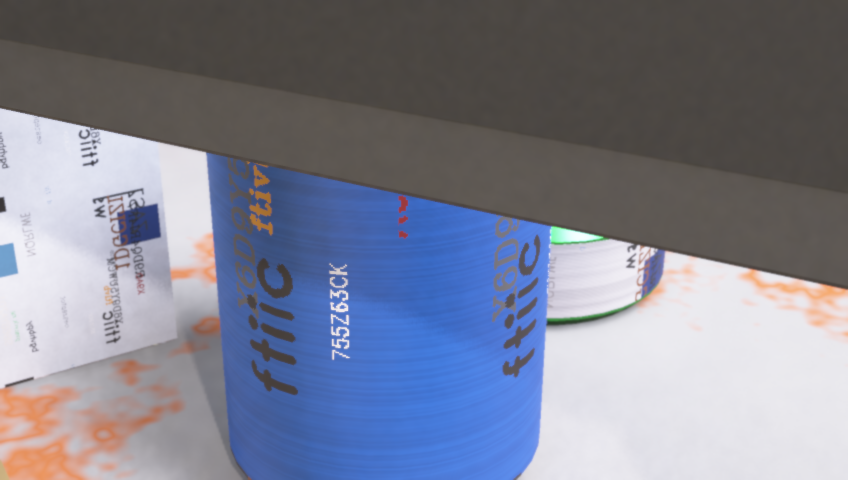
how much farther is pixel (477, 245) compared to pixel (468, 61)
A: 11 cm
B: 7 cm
A
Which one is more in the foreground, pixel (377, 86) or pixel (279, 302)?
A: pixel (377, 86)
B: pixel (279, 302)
A
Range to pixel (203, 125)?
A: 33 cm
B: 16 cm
B
